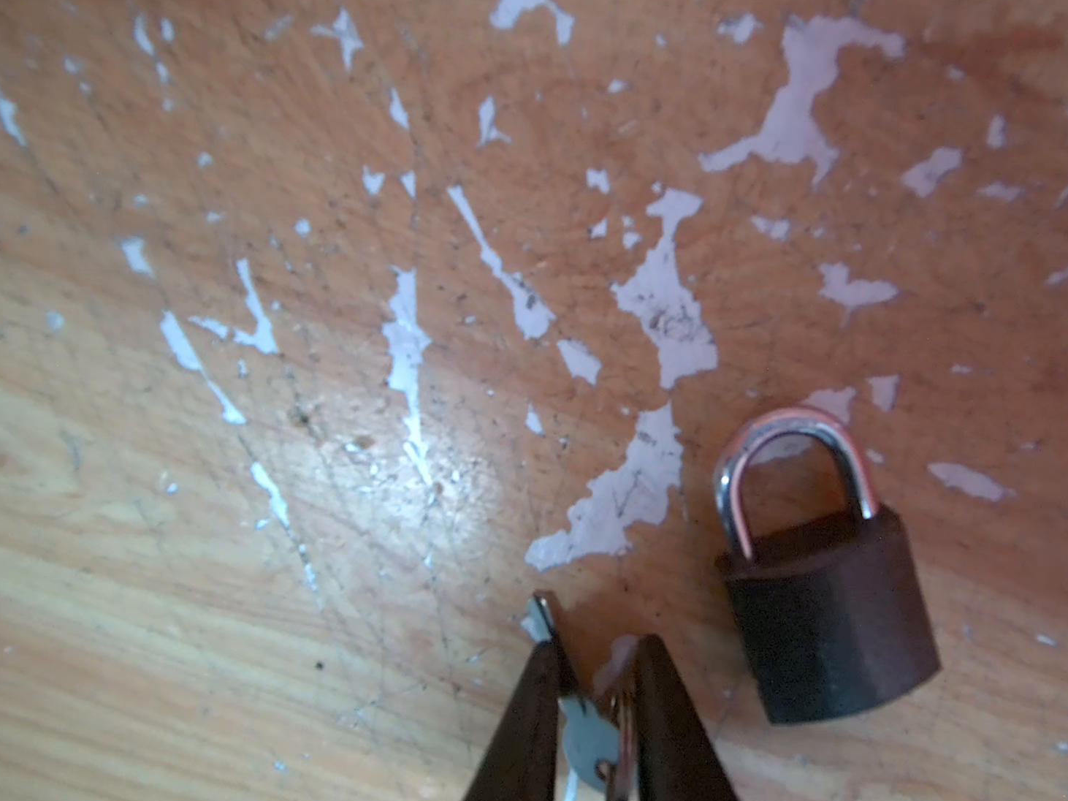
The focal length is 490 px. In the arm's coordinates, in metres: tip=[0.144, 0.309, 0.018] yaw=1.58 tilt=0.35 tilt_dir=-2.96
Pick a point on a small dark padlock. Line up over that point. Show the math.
Small dark padlock: at (825, 611)
Spot straight below the gripper: (597, 649)
Offset right in the picture ≈ 0.039 m
Offset up in the picture ≈ 0.016 m
Picture right, in the arm's axes = (cos(yaw), sin(yaw)) = (cos(1.58), sin(1.58)) = (-0.009, 1.000)
Picture up, in the arm's axes = (-sin(yaw), cos(yaw)) = (-1.000, -0.009)
Move = offset right × picture right + offset up × picture up = 0.039 × (-0.009, 1.000) + 0.016 × (-1.000, -0.009) = (-0.016, 0.039) m
New position = tip + move = (0.144, 0.309) + (-0.016, 0.039) = (0.128, 0.348) m
Distance to move = √((-0.016)² + 0.039²) = 0.042 m
Already lined up (within 0.02 m)? 0.042 ≥ 0.02, so no
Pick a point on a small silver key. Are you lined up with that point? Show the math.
Small silver key: at (588, 741)
Spot straight below the gripper: (597, 649)
Offset right in the picture ≈ -0.002 m
Offset up in the picture ≈ -0.016 m
Picture right, in the arm's axes = (cos(yaw), sin(yaw)) = (cos(1.58), sin(1.58)) = (-0.009, 1.000)
Picture up, in the arm's axes = (-sin(yaw), cos(yaw)) = (-1.000, -0.009)
Move = offset right × picture right + offset up × picture up = -0.002 × (-0.009, 1.000) + (-0.016) × (-1.000, -0.009) = (0.016, -0.002) m
New position = tip + move = (0.144, 0.309) + (0.016, -0.002) = (0.160, 0.307) m
Distance to move = √(0.016² + (-0.002)²) = 0.016 m
Lined up (within 0.02 m)? 0.016 < 0.02, so yes
